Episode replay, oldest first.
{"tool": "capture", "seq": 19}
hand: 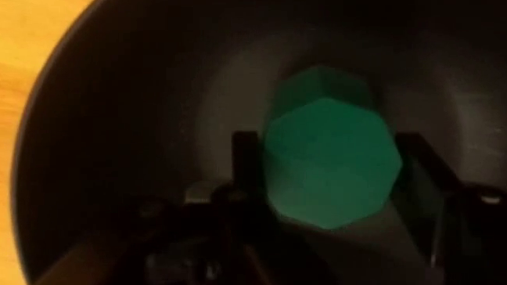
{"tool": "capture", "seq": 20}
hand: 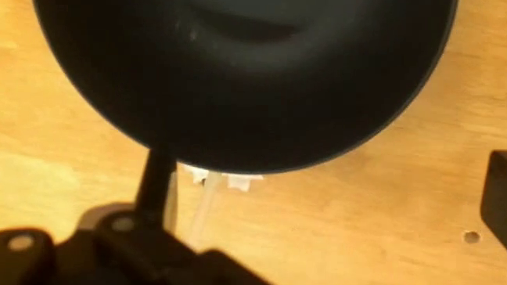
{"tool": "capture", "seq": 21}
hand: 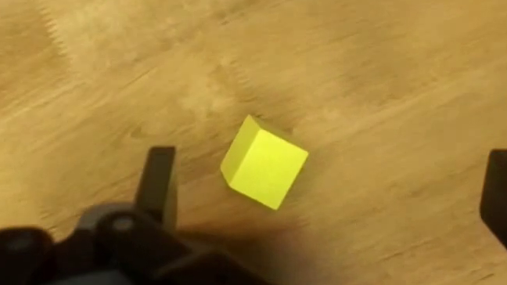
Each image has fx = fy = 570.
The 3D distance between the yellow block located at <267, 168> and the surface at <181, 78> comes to 6.8 cm.
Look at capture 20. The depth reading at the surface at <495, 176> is 15.9 cm.
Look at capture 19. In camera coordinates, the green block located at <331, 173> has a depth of 15.9 cm.
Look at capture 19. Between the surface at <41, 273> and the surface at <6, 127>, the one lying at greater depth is the surface at <6, 127>.
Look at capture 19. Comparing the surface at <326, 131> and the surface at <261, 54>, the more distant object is the surface at <261, 54>.
